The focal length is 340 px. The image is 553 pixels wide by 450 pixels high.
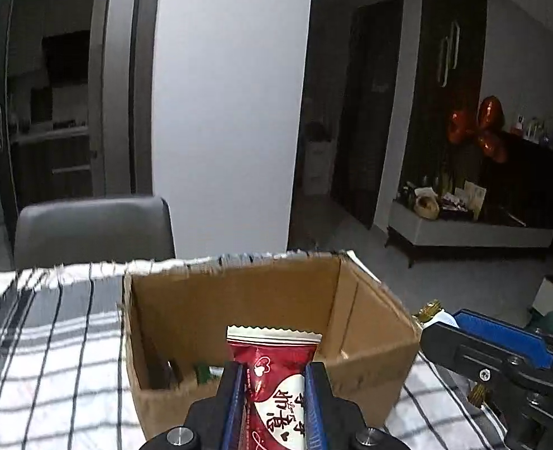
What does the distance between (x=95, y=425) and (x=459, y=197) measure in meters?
2.754

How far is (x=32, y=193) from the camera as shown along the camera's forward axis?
111.28 inches

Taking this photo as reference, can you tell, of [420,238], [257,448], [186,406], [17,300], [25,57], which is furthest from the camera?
[25,57]

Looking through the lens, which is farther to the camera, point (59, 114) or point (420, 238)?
point (59, 114)

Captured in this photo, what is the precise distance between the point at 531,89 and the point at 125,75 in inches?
130.81

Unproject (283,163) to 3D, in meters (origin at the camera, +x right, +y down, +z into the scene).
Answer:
(0.030, -0.265, 1.464)

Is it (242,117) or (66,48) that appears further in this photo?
(66,48)

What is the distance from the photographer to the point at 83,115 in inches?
121.73

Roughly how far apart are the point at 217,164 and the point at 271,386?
1.340 m

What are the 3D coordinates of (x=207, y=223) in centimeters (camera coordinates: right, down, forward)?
(-29.9, -0.9, 147.8)

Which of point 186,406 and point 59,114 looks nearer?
point 186,406

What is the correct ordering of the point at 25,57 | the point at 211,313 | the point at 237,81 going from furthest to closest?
the point at 25,57 > the point at 237,81 > the point at 211,313

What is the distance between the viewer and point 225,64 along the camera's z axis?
1.237 m

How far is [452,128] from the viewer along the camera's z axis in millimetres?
2330

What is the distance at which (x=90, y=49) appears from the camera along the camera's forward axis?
127.0cm

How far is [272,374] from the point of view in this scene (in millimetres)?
110

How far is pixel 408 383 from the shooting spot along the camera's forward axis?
0.393 meters

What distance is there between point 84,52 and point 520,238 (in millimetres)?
4508

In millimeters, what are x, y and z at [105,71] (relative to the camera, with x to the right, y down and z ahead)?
(-743, -716, 1296)

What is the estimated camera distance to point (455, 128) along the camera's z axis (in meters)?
2.319

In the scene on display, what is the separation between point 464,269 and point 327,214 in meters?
1.354

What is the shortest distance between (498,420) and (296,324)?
0.303 metres

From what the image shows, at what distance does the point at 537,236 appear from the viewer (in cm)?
264.4
